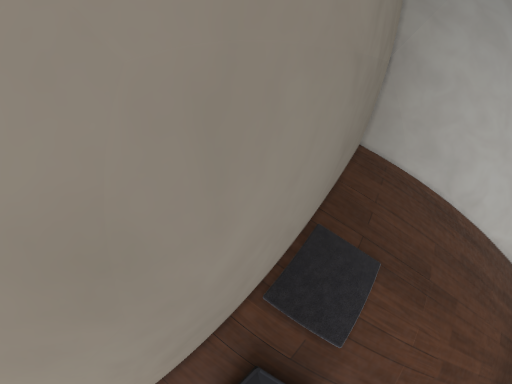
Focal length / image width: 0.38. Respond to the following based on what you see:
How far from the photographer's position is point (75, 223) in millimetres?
88

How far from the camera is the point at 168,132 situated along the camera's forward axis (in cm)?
12.3

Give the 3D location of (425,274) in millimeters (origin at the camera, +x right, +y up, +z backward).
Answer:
(1242, -605, -942)

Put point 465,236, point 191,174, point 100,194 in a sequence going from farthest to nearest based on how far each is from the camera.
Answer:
point 465,236 > point 191,174 > point 100,194

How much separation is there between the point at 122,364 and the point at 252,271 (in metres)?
0.493

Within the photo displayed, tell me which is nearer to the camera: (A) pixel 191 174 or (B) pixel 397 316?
(A) pixel 191 174

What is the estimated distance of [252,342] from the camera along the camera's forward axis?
0.745 metres

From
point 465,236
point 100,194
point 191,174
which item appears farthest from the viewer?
point 465,236

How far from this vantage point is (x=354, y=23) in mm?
258

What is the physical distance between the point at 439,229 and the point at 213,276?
198.6 cm

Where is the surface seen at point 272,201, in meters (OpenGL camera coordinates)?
(0.033, -0.019, -0.391)

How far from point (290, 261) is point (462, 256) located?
5.740 ft

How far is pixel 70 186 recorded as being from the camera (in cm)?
7.7

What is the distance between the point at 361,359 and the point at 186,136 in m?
1.225

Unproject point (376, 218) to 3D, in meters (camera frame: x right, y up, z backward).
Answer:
(0.921, -0.203, -1.276)

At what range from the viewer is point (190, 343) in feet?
1.761

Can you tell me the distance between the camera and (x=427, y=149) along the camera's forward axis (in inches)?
55.00

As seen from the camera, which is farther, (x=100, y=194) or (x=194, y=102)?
(x=194, y=102)

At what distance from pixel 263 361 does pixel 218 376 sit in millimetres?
233

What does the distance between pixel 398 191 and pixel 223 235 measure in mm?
1841

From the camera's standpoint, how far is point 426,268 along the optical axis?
0.972 metres

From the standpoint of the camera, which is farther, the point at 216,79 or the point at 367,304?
the point at 367,304

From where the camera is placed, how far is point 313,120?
0.344 metres
